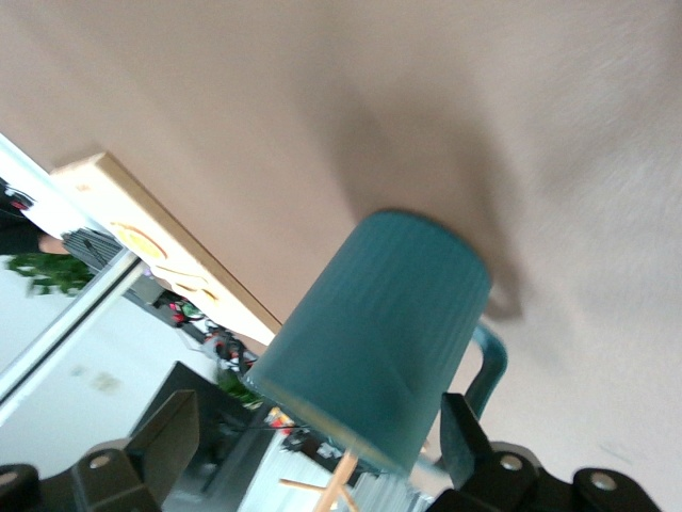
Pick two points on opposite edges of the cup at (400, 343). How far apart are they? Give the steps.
Real span ≈ 7.1 cm
Opposite edges: (311, 287), (453, 376)
Span in the image = √((453 − 311)² + (376 − 287)²) = 168 px
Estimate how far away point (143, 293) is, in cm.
82.3
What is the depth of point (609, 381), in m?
0.21
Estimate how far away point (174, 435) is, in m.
0.13
